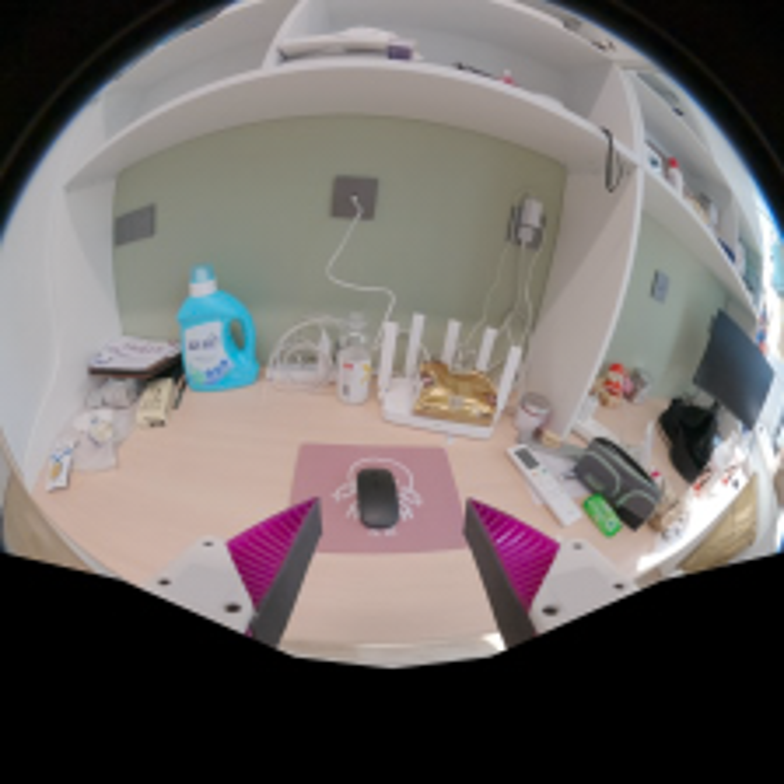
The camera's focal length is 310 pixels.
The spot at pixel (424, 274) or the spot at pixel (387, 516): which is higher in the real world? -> The one that's higher is the spot at pixel (424, 274).
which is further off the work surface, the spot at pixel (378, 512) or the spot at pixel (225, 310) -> Of the spot at pixel (378, 512) and the spot at pixel (225, 310), the spot at pixel (225, 310) is higher.
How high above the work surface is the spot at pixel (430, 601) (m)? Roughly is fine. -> The spot at pixel (430, 601) is 0.00 meters above the work surface.
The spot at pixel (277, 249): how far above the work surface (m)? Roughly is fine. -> Relative to the work surface, the height of the spot at pixel (277, 249) is 0.29 meters.
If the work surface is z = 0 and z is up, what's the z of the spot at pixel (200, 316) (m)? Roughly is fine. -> Relative to the work surface, the height of the spot at pixel (200, 316) is 0.18 meters.
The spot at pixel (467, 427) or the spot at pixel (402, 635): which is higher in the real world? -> Of the spot at pixel (467, 427) and the spot at pixel (402, 635), the spot at pixel (467, 427) is higher.
